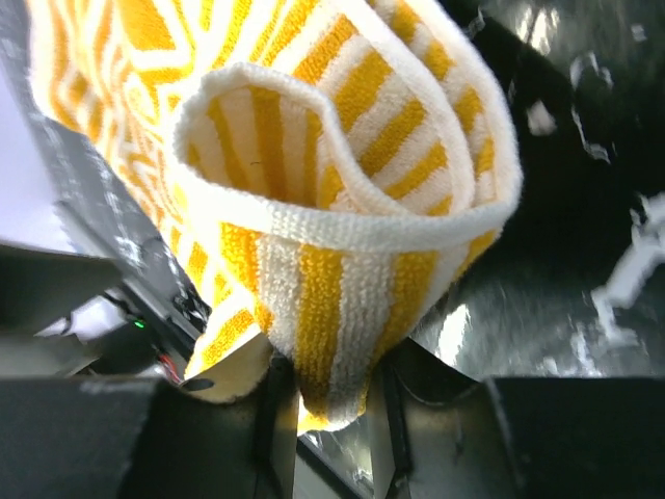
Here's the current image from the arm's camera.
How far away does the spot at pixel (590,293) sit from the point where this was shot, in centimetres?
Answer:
about 11.0 centimetres
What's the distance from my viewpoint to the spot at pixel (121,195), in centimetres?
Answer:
about 36.5 centimetres
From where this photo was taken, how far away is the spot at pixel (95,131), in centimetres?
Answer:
about 24.6 centimetres
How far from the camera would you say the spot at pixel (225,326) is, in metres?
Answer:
about 0.162 metres
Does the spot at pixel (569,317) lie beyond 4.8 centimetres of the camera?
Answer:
yes
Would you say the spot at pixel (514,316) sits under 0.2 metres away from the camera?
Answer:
yes
